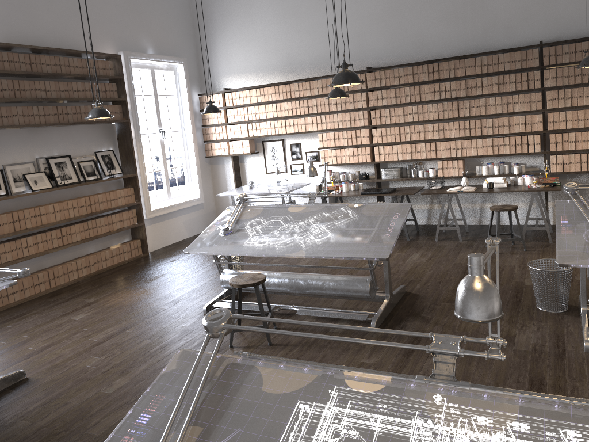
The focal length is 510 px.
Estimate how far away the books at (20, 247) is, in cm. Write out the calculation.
Edges: (22, 238), (22, 257)
Physical size: about 23.2 cm
Size in pixels = 257 - 238 = 19 px
Distance from the camera = focal length * physical size / size in pixels = 510 * 23.2 / 19 = 622.7 cm
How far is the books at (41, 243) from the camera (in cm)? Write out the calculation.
Edges: (36, 234), (42, 251)
Physical size: about 22.7 cm
Size in pixels = sqrt((42 - 36)^2 + (251 - 234)^2) = 18 px
Distance from the camera = focal length * physical size / size in pixels = 510 * 22.7 / 18 = 643.2 cm
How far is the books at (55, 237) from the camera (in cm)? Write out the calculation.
Edges: (53, 229), (56, 247)
Physical size: about 23.2 cm
Size in pixels = sqrt((56 - 53)^2 + (247 - 229)^2) = 18 px
Distance from the camera = focal length * physical size / size in pixels = 510 * 23.2 / 18 = 657.3 cm
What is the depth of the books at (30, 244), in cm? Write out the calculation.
Edges: (28, 236), (31, 254)
Physical size: about 23.1 cm
Size in pixels = sqrt((31 - 28)^2 + (254 - 236)^2) = 18 px
Distance from the camera = focal length * physical size / size in pixels = 510 * 23.1 / 18 = 654.5 cm
